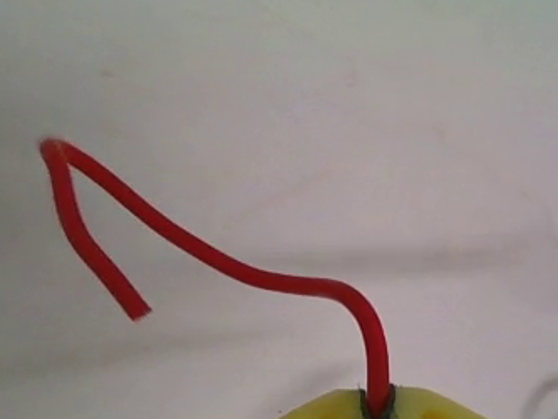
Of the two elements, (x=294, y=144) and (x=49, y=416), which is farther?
(x=294, y=144)

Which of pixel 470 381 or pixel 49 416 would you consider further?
pixel 470 381

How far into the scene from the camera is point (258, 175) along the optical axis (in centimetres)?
16.6

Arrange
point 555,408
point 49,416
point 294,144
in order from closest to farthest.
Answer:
point 49,416 < point 294,144 < point 555,408

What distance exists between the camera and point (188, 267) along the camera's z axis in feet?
0.503

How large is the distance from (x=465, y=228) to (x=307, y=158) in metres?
0.064

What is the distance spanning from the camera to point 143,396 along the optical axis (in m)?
0.144

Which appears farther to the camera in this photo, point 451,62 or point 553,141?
point 553,141

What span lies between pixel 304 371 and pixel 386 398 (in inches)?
3.20

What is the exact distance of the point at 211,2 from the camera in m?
0.165

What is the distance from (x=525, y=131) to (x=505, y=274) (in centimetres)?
5.5

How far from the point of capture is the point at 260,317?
16.2cm

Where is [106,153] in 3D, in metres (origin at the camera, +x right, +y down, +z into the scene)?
(-0.036, -0.012, 0.146)

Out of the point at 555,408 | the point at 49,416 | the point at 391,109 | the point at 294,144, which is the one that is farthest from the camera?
the point at 555,408

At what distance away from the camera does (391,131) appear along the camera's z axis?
0.638ft

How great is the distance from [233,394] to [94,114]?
0.070m

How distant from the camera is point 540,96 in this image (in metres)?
0.242

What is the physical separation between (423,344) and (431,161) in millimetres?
56

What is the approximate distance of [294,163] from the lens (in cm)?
17.3

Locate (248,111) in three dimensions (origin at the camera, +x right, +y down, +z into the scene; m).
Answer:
(-0.007, -0.025, 0.167)

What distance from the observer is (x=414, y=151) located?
0.199 m

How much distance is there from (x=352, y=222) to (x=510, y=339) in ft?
0.250

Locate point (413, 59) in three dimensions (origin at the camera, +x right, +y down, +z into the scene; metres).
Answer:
(0.042, -0.047, 0.204)
